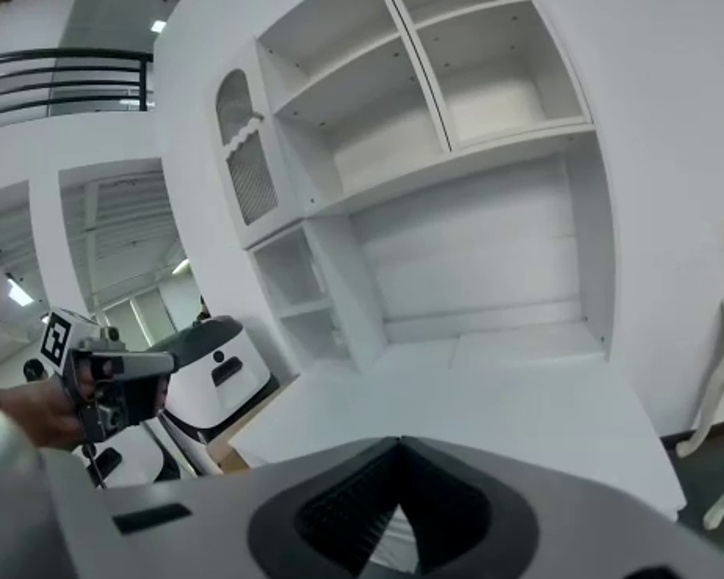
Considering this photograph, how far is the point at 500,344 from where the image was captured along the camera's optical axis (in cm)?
58.2

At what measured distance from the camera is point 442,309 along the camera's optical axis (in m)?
0.762

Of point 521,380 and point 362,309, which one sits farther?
point 362,309

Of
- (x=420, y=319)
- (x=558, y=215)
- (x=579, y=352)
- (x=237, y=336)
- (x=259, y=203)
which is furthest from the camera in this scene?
(x=237, y=336)

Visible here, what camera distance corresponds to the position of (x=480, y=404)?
1.385 feet

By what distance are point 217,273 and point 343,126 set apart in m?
1.127

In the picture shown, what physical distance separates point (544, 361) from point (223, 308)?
1.702 meters

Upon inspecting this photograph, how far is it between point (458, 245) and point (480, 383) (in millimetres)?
411

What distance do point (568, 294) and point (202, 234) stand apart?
1.788 meters

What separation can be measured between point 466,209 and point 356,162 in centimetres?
38.7

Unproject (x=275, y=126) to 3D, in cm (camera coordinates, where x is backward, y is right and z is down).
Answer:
(-58.7, -24.5, -44.5)

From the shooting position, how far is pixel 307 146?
27.00 inches

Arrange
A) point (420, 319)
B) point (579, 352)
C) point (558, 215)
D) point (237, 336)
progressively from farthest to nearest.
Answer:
point (237, 336)
point (420, 319)
point (558, 215)
point (579, 352)

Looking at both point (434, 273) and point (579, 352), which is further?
point (434, 273)

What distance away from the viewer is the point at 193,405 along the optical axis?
843 millimetres

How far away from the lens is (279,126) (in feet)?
1.965

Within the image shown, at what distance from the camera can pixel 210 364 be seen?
0.937m

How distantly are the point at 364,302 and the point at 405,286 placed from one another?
151 mm

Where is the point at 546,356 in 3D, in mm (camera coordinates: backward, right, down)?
(-452, 445, 155)

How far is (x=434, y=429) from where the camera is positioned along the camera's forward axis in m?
0.404

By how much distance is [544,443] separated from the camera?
0.268 meters

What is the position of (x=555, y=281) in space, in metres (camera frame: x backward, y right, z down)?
(-0.555, 0.559, -0.039)
